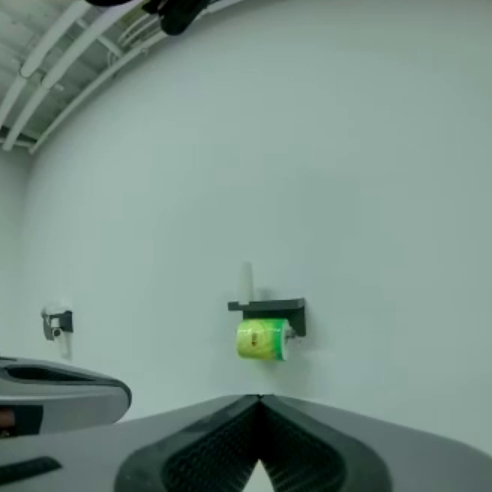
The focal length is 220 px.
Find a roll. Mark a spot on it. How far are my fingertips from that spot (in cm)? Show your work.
Where the fingertips would meet: at (245, 385), depth ≈ 10.7 cm
Roll: at (261, 339), depth ≈ 47.7 cm
Forward = object depth - fingertip depth = 47.7 - 10.7 = 37.0 cm
Right of the fingertips ≈ 1.1 cm
Down from the fingertips ≈ 7.7 cm
Total distance = √(forward² + right² + down²) = √(37.0² + 1.1² + 7.7²) = 37.8 cm
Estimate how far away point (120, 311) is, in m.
0.806
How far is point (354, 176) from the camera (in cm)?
52.5
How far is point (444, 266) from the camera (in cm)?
44.1
